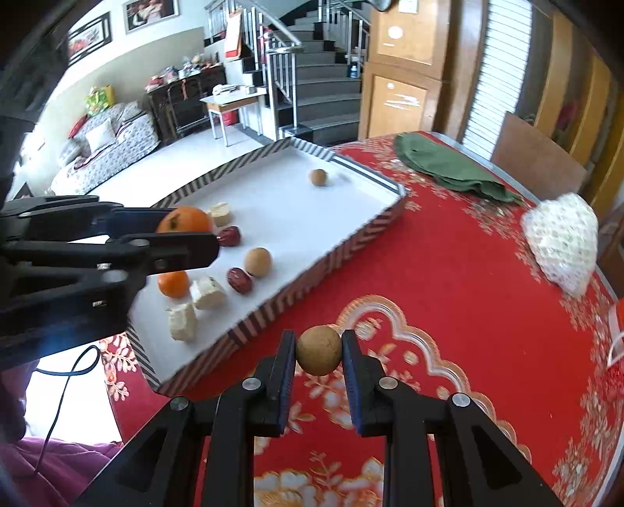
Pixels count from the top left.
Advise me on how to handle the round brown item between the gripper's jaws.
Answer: Hold it with gentle, even pressure so it neither slips out nor gets crushed.
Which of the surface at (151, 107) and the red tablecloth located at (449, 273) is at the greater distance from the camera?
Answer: surface at (151, 107)
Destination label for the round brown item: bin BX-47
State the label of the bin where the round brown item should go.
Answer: The round brown item should go in bin BX-47.
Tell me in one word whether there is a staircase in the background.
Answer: Yes
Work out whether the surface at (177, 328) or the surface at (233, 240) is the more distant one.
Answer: surface at (233, 240)
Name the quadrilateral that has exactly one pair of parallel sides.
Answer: A trapezoid (trapezium)
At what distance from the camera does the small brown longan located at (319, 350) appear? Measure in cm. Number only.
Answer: 10.7
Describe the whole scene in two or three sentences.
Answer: A gripper holds a small round brown item above a table covered with a red floral cloth. A white tray with a striped rim holds orange fruits, pale cubes, dark red oval items and round brown items. In the background there are stairs with a metal railing, a small desk and a seat with patterned fabric.
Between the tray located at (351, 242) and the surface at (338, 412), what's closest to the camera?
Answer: surface at (338, 412)
